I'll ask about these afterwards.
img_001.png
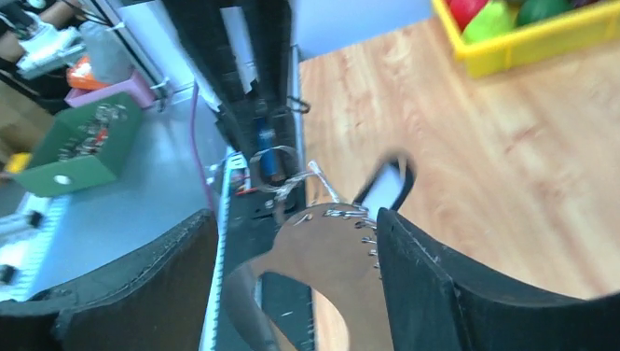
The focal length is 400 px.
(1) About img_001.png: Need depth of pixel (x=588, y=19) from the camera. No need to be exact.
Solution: 499 mm
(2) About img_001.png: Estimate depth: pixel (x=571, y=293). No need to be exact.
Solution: 368 mm
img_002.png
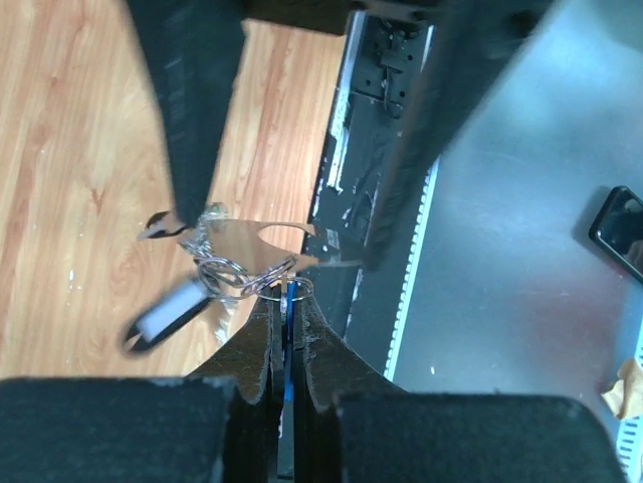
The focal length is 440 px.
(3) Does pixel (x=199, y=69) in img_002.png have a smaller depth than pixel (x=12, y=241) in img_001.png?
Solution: yep
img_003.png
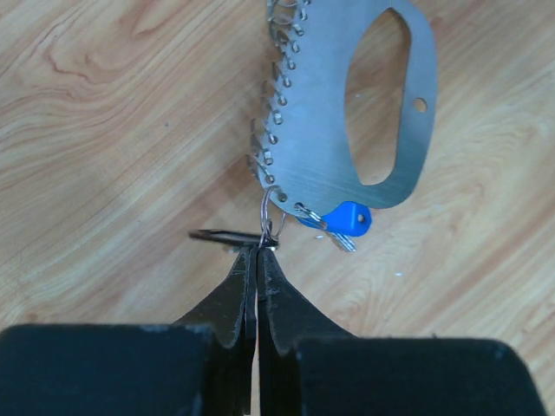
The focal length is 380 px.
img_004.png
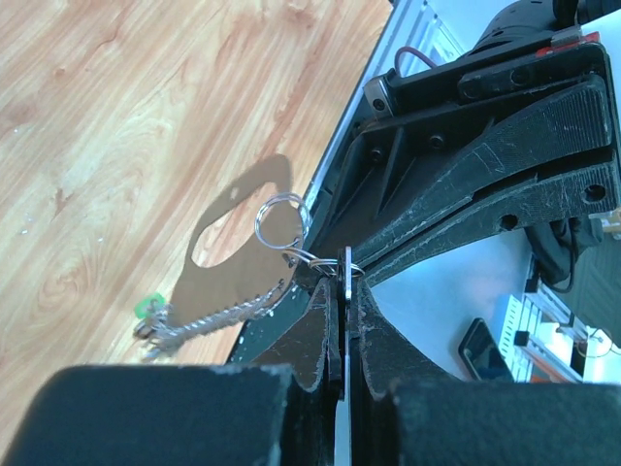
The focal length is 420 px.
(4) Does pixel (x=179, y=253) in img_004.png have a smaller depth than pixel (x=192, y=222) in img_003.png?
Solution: nope
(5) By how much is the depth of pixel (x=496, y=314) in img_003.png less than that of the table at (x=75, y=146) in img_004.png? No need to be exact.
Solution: 144 mm
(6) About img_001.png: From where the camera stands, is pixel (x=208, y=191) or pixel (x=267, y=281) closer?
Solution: pixel (x=267, y=281)
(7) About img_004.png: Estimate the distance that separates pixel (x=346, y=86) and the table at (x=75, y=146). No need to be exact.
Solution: 343 mm
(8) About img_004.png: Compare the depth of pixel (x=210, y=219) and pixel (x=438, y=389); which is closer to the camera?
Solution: pixel (x=438, y=389)
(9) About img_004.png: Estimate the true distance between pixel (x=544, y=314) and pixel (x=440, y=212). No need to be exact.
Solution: 822 mm
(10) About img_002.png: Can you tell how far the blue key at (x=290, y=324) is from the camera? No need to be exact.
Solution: 110 mm
